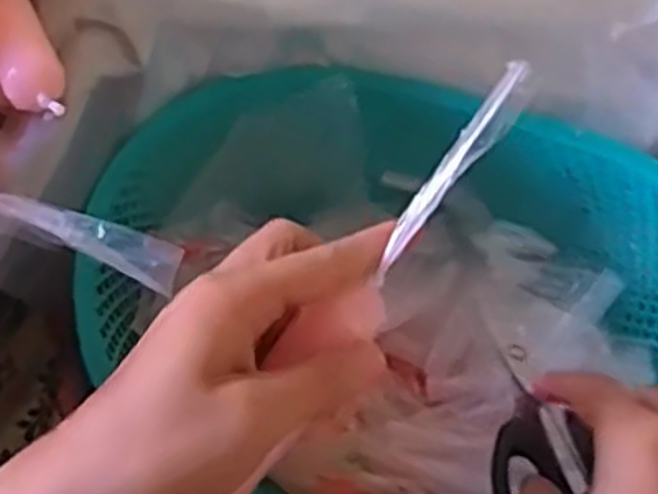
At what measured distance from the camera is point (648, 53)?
479 mm

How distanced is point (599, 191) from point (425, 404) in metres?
0.132

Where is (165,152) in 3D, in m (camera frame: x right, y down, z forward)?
(-0.078, -0.045, 0.435)

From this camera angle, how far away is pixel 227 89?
1.452ft

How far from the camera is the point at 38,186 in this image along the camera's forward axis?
1.216 ft

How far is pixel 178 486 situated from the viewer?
279 millimetres

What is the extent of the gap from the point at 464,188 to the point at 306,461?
0.523ft

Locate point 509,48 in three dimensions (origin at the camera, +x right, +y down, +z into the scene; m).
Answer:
(0.081, -0.091, 0.464)

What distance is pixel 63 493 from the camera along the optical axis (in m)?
0.281

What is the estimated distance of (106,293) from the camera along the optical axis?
407mm

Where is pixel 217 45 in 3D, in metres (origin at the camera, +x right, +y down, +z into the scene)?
(-0.052, -0.092, 0.432)

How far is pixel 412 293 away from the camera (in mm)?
485

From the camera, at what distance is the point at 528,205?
0.501 meters

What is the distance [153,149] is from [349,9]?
0.108 metres

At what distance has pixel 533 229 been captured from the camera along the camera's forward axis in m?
0.507

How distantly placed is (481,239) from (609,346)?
0.084 meters

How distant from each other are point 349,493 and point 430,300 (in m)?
0.109
